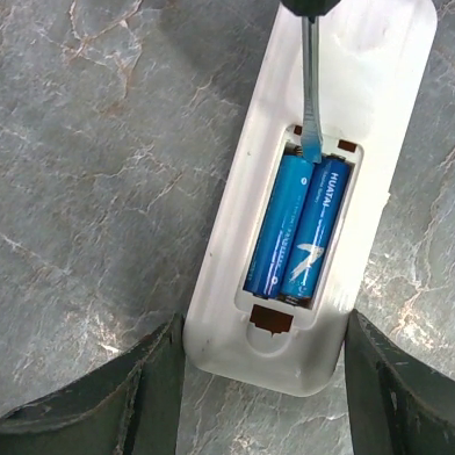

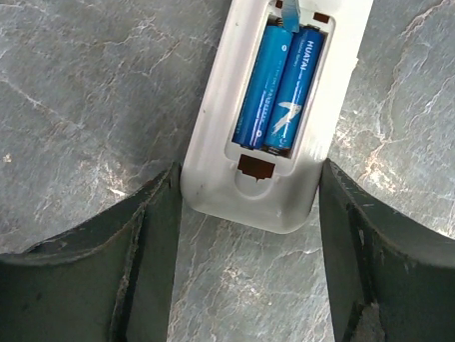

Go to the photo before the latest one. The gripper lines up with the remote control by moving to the right.
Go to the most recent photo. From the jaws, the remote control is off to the right as seen in the photo.
